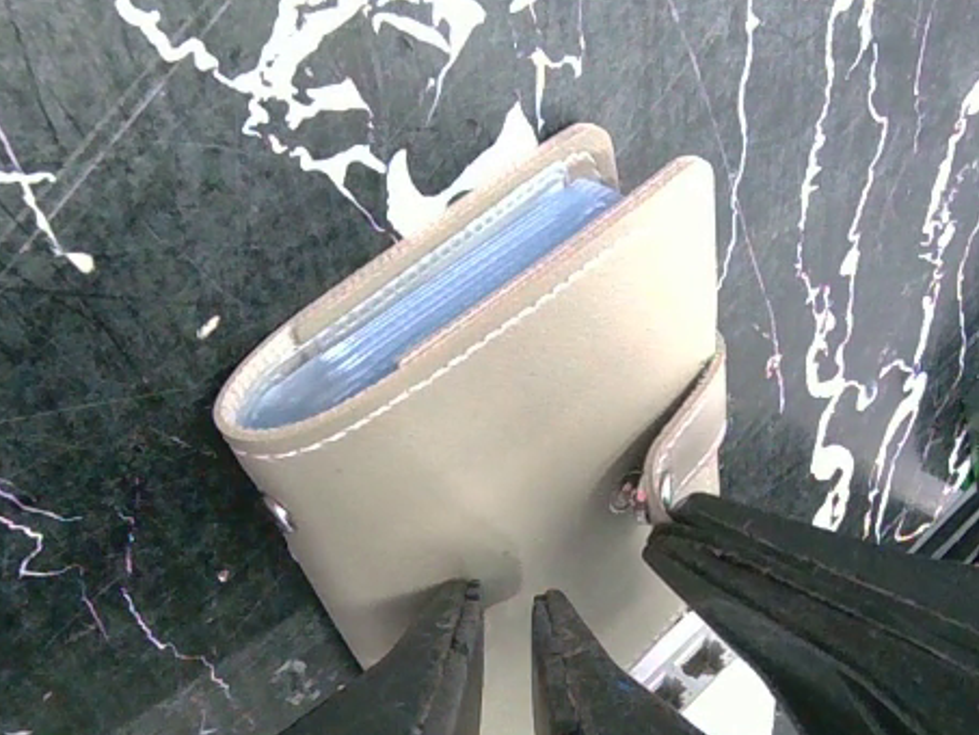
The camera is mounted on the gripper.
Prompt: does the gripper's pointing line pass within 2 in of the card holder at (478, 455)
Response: Yes

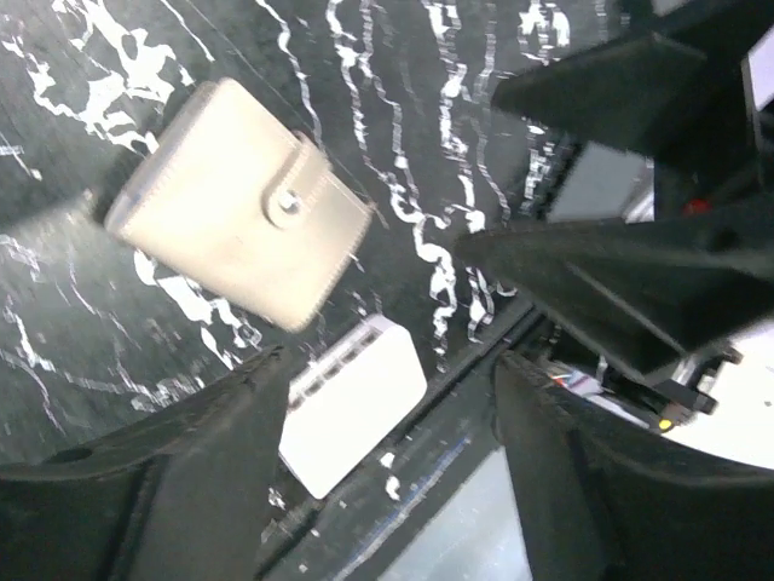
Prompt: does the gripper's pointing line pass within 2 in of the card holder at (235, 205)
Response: No

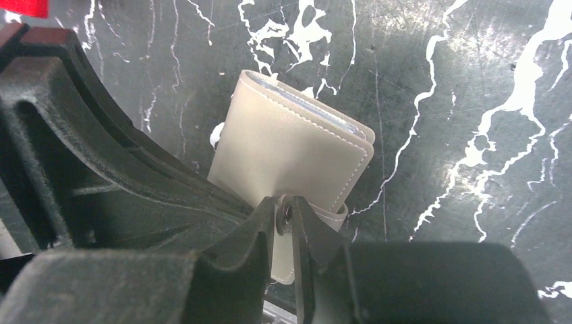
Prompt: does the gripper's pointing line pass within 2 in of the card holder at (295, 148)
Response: Yes

